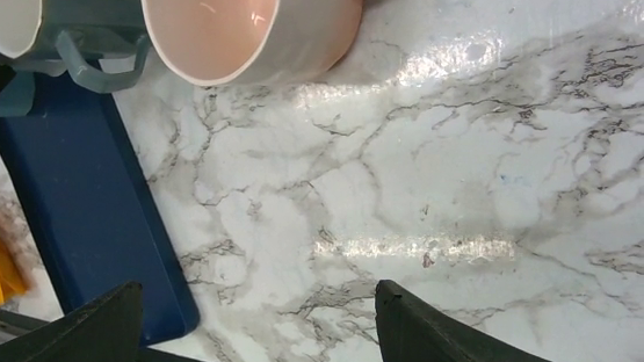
How far forward must the end effector still travel before its fingertips draw level with the mug at (234,16)? Reply in plain English. I'd say 0.192 meters.
So is the mug at (234,16) left of the fingers, or right of them? Reply in plain English. Should be left.
